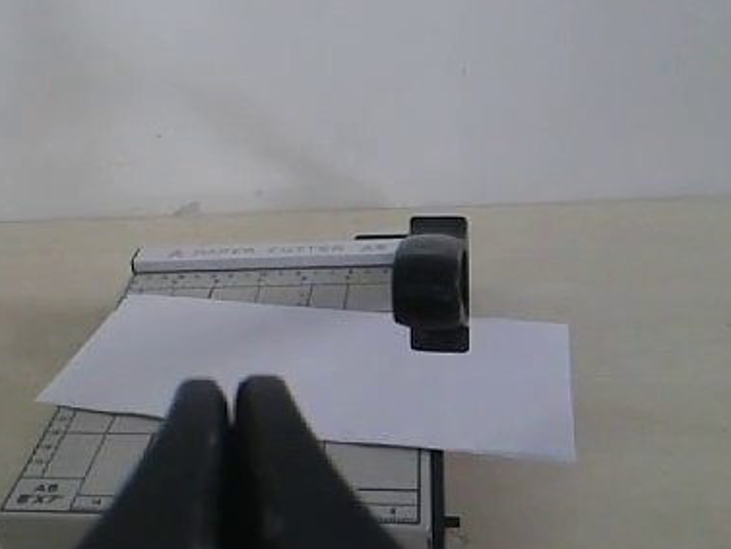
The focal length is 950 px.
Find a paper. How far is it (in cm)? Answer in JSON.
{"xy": [495, 396], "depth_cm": 42.0}
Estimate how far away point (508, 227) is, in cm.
65.7
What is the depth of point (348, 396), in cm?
43.5
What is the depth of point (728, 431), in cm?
43.8
